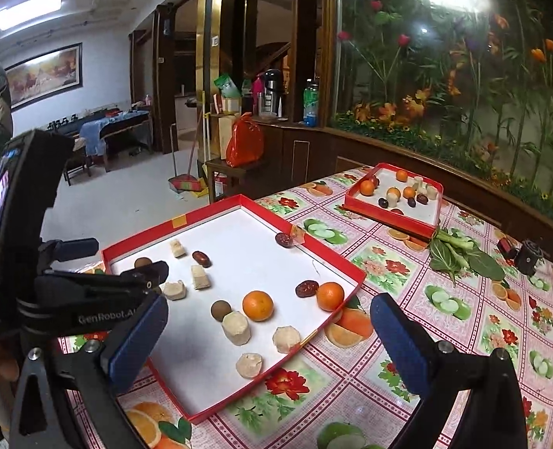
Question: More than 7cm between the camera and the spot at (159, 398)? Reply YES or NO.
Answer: YES

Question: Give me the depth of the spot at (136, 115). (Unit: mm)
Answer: about 2966mm

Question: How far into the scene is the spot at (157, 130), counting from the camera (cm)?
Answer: about 322.4cm

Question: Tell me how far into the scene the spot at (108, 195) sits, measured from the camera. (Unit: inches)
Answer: about 85.5in

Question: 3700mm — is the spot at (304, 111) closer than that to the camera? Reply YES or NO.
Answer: YES

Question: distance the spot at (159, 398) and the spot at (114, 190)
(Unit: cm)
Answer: about 278.4cm

